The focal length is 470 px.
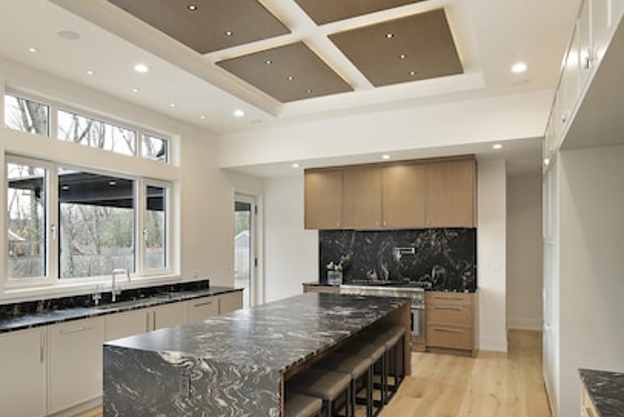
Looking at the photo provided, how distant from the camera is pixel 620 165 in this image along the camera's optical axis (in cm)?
319

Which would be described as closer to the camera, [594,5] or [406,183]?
[594,5]

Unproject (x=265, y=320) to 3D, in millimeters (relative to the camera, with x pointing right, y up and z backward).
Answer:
(-340, -798, -3263)

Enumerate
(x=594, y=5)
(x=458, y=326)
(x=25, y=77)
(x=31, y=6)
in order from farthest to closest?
(x=458, y=326), (x=25, y=77), (x=31, y=6), (x=594, y=5)

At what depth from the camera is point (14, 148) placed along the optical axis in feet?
12.4

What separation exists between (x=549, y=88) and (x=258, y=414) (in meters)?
4.29

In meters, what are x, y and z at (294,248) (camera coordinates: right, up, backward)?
(-0.32, -0.67, -7.67)

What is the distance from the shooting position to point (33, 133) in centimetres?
400

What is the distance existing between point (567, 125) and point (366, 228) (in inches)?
154

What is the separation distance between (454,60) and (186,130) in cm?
322

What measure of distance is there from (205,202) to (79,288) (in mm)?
2242

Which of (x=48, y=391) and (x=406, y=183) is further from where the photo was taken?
(x=406, y=183)

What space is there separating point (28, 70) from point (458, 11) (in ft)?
11.4

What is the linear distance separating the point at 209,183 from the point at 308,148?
143 centimetres

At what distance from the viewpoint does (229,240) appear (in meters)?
6.65

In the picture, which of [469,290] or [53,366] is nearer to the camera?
[53,366]

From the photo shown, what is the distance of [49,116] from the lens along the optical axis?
4223 millimetres

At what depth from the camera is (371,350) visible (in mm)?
3768

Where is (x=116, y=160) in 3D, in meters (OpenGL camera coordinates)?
(-2.08, 0.50, -4.84)

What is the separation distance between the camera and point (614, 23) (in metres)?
1.59

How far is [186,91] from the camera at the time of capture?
467 centimetres

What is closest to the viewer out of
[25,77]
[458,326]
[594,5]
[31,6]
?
[594,5]

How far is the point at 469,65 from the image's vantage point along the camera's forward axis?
4.62 metres
